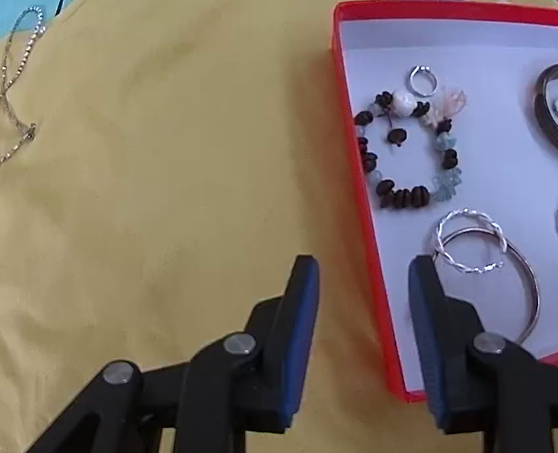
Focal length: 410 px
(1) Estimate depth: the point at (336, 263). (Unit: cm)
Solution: 19.7 centimeters
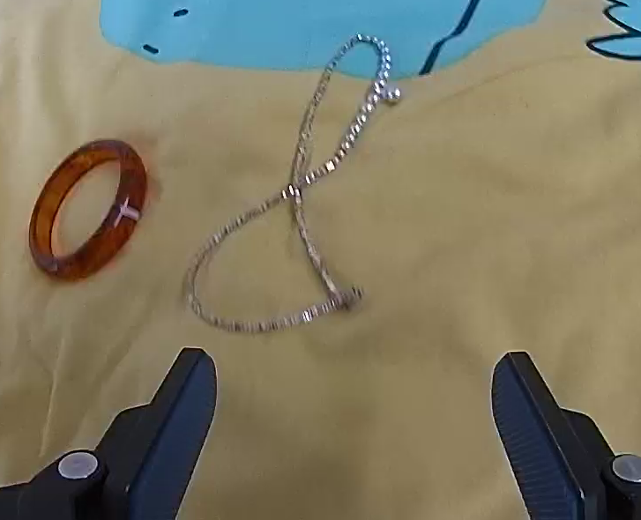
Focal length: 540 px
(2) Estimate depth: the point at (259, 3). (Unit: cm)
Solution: 29.2 centimeters
